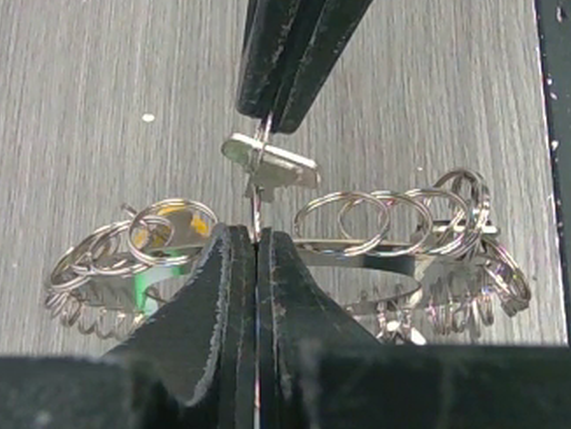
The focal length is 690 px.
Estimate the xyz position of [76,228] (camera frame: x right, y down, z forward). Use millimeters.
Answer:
(-101, 6, 330)

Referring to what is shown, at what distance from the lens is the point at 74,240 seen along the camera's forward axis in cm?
32.8

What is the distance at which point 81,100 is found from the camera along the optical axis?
34.7 cm

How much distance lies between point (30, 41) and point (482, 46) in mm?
234

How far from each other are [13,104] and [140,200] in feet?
0.301

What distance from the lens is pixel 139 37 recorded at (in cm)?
35.2

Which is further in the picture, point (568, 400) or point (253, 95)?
point (253, 95)

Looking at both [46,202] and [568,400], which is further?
[46,202]

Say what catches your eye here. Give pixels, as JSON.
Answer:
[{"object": "keyring", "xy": [366, 223]}]

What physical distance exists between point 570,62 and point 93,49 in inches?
9.32

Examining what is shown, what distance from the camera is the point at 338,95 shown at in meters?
0.329

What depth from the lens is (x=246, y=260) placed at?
124 mm

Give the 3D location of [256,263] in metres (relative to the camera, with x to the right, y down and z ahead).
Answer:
(-0.005, 0.009, 0.124)

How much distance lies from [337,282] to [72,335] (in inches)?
4.84

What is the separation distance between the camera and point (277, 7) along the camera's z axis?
12.2 cm

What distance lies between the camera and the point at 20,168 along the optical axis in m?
0.342

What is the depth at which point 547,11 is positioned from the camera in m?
0.326

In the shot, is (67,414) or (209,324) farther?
(209,324)
